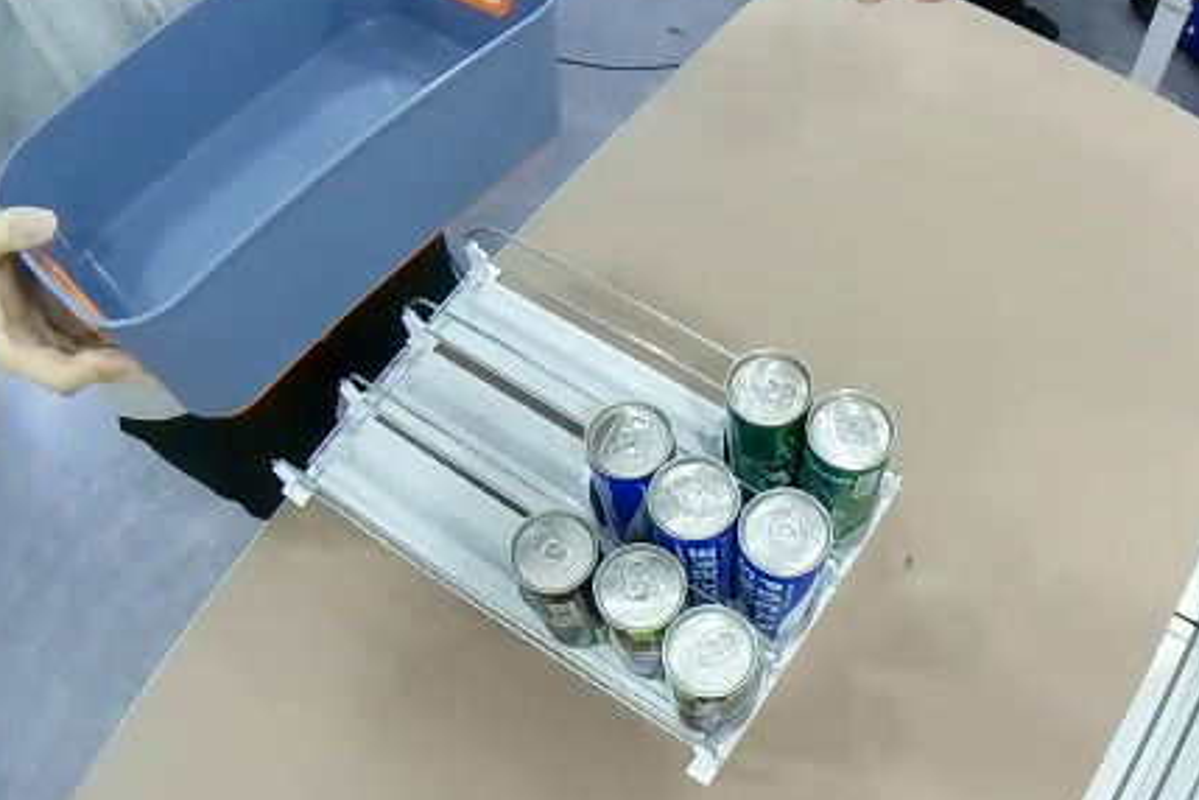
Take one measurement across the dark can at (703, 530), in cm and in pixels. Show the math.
Real span ≈ 4.3 cm
Endpoints: (655, 530), (733, 530)
Span in pixels = 733 - 655 = 78 px
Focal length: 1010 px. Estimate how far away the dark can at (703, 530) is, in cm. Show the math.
Depth = focal length * real span / span in pixels = 1010 * 4.3 / 78 = 55.7 cm
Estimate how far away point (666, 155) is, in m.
0.82
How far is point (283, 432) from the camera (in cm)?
88.0
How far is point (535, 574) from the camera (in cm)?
55.6
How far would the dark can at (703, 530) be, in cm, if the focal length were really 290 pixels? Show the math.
Depth = focal length * real span / span in pixels = 290 * 4.3 / 78 = 16.0 cm
